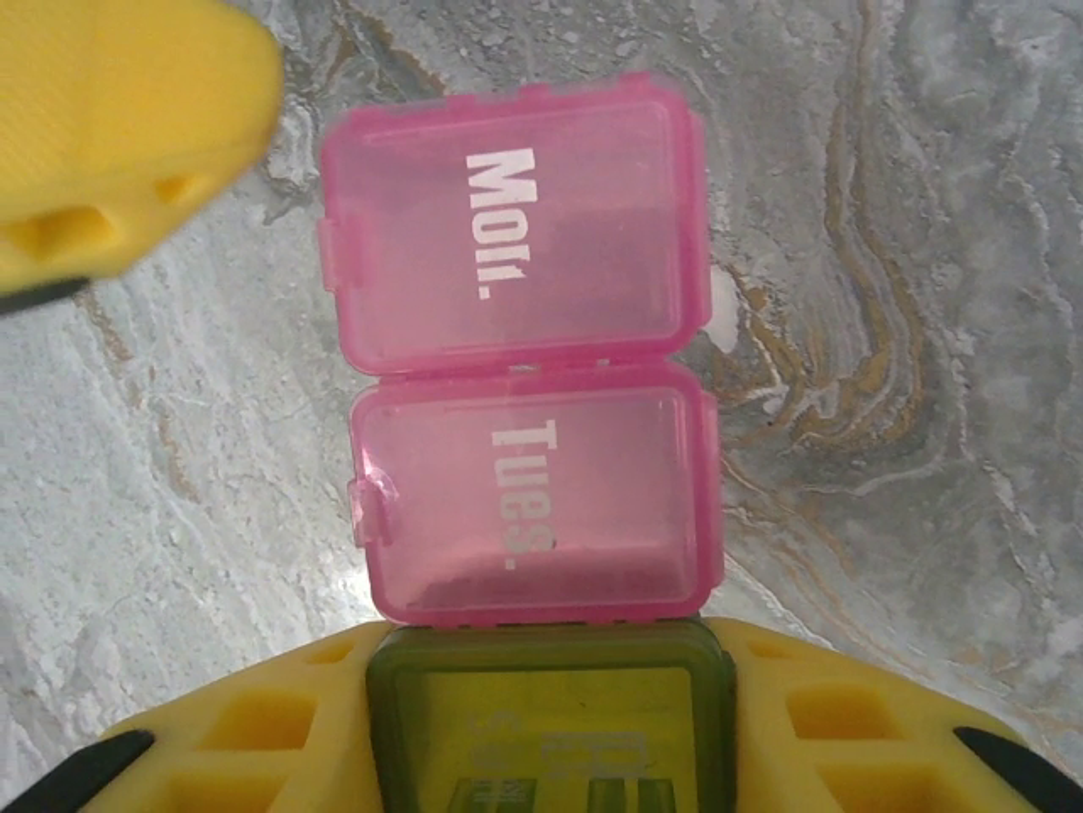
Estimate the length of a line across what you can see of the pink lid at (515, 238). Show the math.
True size ≈ 2.7 cm
Endpoints: (502, 97), (527, 363)
Apparent size = √((527 - 502)² + (363 - 97)²) = 267 px
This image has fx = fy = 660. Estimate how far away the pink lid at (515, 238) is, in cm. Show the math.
Depth = focal length × true size / apparent size = 660 × 2.7 / 267 = 6.7 cm
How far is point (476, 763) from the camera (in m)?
0.073
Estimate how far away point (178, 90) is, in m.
0.076
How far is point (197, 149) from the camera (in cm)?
7.5
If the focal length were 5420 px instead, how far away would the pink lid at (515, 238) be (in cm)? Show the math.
Depth = focal length × true size / apparent size = 5420 × 2.7 / 267 = 54.8 cm
